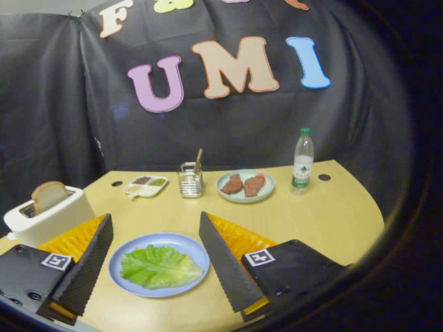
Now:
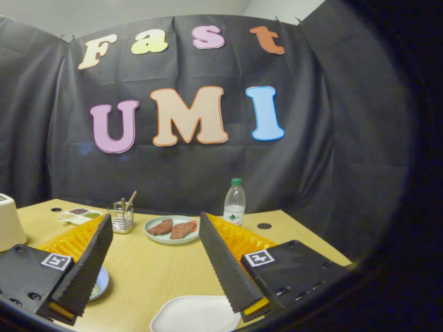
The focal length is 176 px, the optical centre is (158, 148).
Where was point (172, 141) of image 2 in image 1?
[225, 92]
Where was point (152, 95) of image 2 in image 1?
[194, 48]
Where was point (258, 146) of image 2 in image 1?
[309, 94]
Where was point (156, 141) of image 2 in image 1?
[207, 93]
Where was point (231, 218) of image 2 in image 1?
[302, 170]
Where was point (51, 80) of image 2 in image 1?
[75, 55]
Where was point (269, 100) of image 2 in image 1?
[310, 50]
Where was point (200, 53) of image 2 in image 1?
[230, 7]
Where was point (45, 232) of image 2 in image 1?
[117, 210]
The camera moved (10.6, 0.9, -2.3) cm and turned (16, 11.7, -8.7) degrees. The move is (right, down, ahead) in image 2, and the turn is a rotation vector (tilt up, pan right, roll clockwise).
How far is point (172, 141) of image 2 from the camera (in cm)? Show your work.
Match in image 1: (225, 92)
Lens distortion: too large to triangulate
Depth ≈ 86.8 cm
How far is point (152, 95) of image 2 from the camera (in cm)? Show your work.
Match in image 1: (194, 48)
Lens distortion: too large to triangulate
Depth ≈ 90.3 cm
